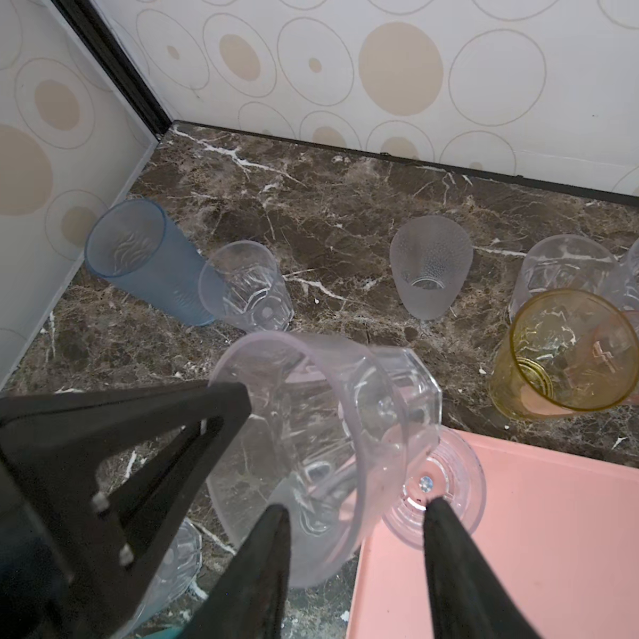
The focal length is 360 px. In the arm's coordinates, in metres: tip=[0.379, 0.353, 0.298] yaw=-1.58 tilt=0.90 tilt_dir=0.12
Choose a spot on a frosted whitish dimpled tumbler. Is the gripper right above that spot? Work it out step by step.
Frosted whitish dimpled tumbler: at (430, 247)
Going straight down, the gripper lands at: (371, 512)
Offset right in the picture: about 0.046 m
Offset up in the picture: about 0.214 m
Picture right, in the arm's axes = (cos(yaw), sin(yaw)) = (cos(-1.58), sin(-1.58)) = (-0.009, -1.000)
Picture up, in the arm's axes = (-sin(yaw), cos(yaw)) = (1.000, -0.009)
Move = offset right * picture right + offset up * picture up = 0.046 * (-0.009, -1.000) + 0.214 * (1.000, -0.009) = (0.214, -0.048) m
New position = tip + move = (0.379, 0.353) + (0.214, -0.048) = (0.593, 0.305) m
Length of the move = sqrt(0.214^2 + (-0.048)^2) = 0.219 m
Lined up (within 0.02 m)? 0.219 >= 0.02, so no
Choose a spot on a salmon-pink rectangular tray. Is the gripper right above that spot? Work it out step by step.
Salmon-pink rectangular tray: at (629, 553)
Going straight down, the gripper lands at: (371, 512)
Offset right in the picture: about 0.196 m
Offset up in the picture: about -0.042 m
Picture right, in the arm's axes = (cos(yaw), sin(yaw)) = (cos(-1.58), sin(-1.58)) = (-0.009, -1.000)
Picture up, in the arm's axes = (-sin(yaw), cos(yaw)) = (1.000, -0.009)
Move = offset right * picture right + offset up * picture up = 0.196 * (-0.009, -1.000) + (-0.042) * (1.000, -0.009) = (-0.044, -0.196) m
New position = tip + move = (0.379, 0.353) + (-0.044, -0.196) = (0.335, 0.157) m
Length of the move = sqrt((-0.044)^2 + (-0.196)^2) = 0.201 m
Lined up (within 0.02 m)? 0.201 >= 0.02, so no
